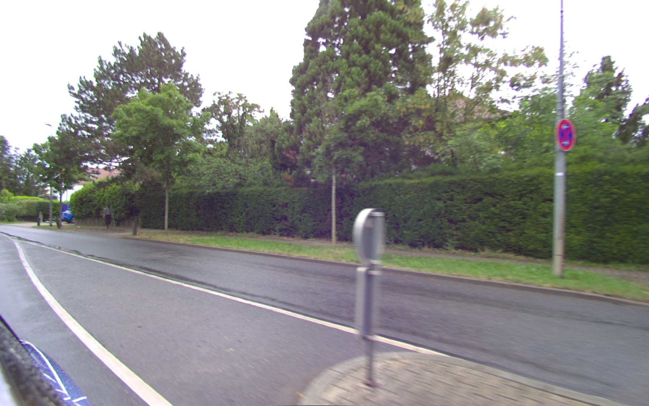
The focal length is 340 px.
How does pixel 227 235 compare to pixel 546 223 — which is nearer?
pixel 546 223

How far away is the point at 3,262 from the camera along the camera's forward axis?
959 centimetres

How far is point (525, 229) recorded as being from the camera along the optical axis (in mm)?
8989

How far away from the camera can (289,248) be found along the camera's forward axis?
37.2ft

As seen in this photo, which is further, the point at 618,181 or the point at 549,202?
the point at 549,202

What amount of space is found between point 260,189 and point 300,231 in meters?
2.99

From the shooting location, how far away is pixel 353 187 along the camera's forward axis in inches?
491

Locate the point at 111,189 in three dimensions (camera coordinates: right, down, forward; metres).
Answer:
(-16.38, -0.95, 26.59)

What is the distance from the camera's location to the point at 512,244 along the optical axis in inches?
364

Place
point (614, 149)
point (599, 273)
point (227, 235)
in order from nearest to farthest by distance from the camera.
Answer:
point (599, 273), point (614, 149), point (227, 235)

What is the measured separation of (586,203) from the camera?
8226 millimetres

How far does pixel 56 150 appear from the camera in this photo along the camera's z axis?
22197 millimetres

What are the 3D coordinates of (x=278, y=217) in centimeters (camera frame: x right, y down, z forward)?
(-180, 65, 1487)

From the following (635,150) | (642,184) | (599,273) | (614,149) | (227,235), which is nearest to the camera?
(599,273)

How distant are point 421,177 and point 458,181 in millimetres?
1429

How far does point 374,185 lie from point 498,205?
3863 millimetres

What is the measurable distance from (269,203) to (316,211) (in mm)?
2599

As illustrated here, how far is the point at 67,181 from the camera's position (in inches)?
1068

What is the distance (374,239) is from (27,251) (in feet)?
42.0

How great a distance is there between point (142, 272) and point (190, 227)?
5295 millimetres

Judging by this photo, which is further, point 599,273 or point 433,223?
point 433,223

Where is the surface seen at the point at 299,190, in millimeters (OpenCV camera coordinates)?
(-806, -471, 14001)

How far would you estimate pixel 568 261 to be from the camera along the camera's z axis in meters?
8.29
